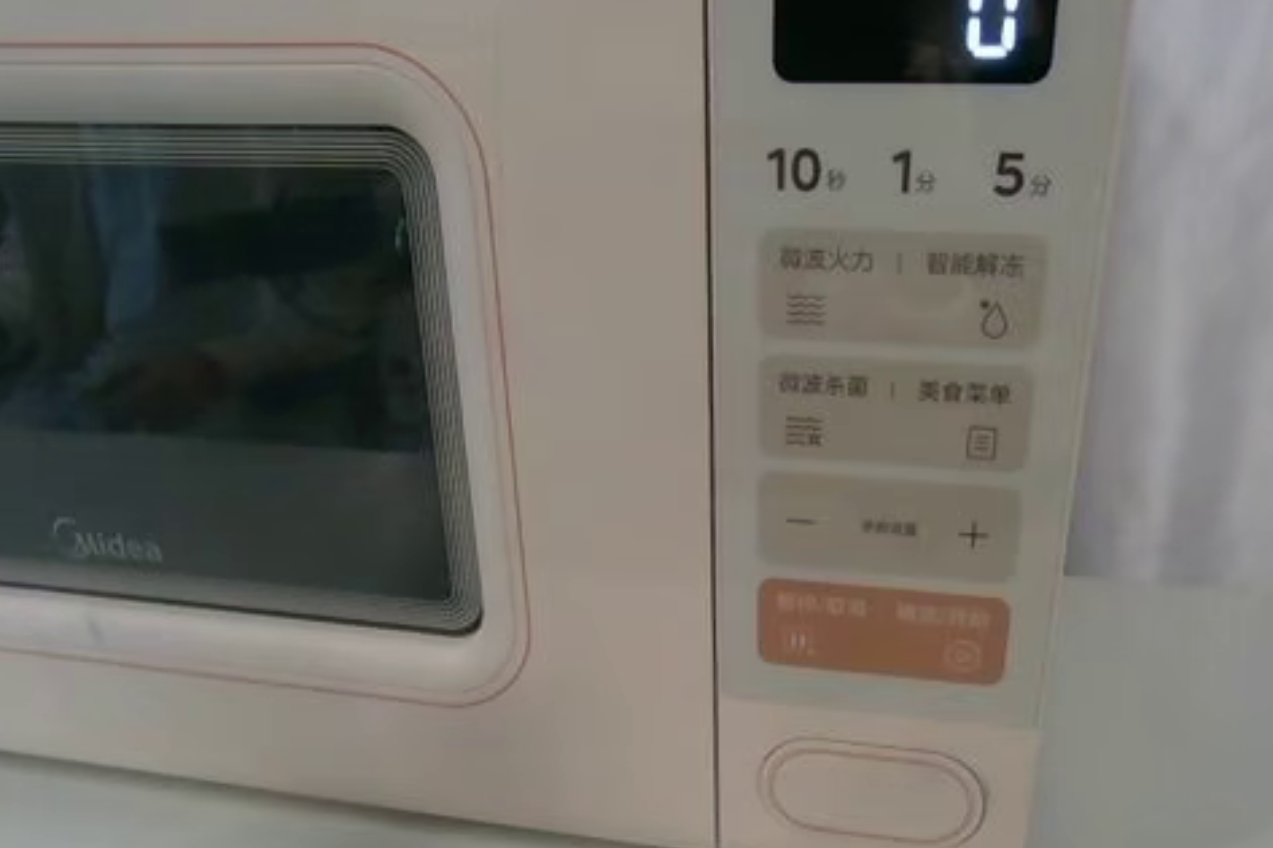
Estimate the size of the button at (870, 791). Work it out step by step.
Real size: about 5.6 cm
Endpoints: (761, 778), (983, 806)
Size in the image = sqrt((983 - 761)^2 + (806 - 778)^2) = 224 px
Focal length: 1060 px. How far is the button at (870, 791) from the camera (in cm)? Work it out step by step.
Depth = focal length * real size / size in the image = 1060 * 5.6 / 224 = 26.5 cm
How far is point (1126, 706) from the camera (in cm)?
38.9
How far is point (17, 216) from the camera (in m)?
0.26
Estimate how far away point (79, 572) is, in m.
0.30
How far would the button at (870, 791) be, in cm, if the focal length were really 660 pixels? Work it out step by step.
Depth = focal length * real size / size in the image = 660 * 5.6 / 224 = 16.5 cm
